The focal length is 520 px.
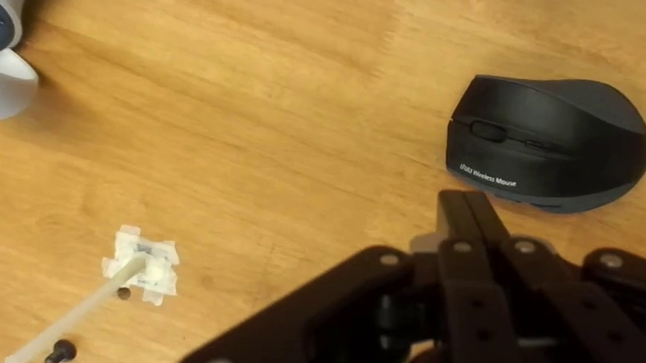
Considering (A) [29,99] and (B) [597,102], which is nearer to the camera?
(B) [597,102]

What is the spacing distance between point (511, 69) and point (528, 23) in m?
0.03

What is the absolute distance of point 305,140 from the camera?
29.9 centimetres

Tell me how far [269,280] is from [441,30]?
0.584 feet

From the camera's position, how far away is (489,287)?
0.331 feet

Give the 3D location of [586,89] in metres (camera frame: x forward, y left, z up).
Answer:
(0.244, -0.129, 0.045)

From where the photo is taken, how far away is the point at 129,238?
13.09 inches

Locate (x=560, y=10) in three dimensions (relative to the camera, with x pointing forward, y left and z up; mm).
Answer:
(260, -124, 90)

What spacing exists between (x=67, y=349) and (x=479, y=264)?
1.055ft

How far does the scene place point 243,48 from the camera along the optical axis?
295mm

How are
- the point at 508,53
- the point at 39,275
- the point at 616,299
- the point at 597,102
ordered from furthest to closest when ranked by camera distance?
the point at 39,275 > the point at 508,53 > the point at 597,102 > the point at 616,299

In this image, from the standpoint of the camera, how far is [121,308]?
1.128ft

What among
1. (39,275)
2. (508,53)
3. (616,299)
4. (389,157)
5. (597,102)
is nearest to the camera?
(616,299)

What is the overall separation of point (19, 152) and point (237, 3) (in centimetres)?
16.6

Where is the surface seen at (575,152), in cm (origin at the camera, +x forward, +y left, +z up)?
(23.7, -12.0, 1.4)

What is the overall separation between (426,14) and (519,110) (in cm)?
7.5

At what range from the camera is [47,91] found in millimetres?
323

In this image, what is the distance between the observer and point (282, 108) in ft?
0.98

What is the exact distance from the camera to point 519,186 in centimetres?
24.3

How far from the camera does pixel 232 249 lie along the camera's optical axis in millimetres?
321

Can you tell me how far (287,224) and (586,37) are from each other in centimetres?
19.6

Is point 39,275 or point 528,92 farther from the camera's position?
point 39,275
